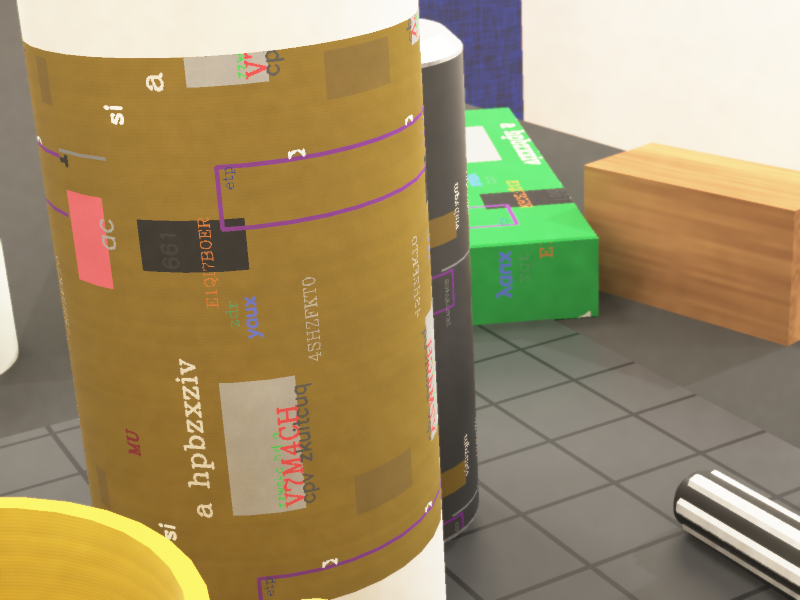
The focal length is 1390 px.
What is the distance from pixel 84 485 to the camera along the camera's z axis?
0.41m

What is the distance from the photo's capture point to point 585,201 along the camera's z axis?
1.750 feet

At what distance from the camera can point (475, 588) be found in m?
0.35

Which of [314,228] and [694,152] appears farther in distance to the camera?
[694,152]

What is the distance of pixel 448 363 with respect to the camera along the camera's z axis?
34.8cm

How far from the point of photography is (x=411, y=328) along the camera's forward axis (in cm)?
27.4

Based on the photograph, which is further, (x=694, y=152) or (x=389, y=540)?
(x=694, y=152)

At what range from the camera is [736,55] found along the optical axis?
2.70 metres

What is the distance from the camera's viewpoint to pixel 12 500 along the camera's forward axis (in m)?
0.20

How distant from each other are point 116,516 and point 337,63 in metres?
0.09

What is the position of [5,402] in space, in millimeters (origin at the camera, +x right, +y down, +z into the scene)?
(-134, 35, 472)

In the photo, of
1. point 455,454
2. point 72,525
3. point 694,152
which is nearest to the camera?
point 72,525

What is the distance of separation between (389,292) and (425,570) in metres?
0.07

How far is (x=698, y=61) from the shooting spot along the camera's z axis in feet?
9.00

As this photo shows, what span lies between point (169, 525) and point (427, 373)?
60mm

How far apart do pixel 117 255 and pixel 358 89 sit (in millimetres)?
53

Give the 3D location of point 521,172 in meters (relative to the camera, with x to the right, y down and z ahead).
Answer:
(0.051, -0.054, 0.585)
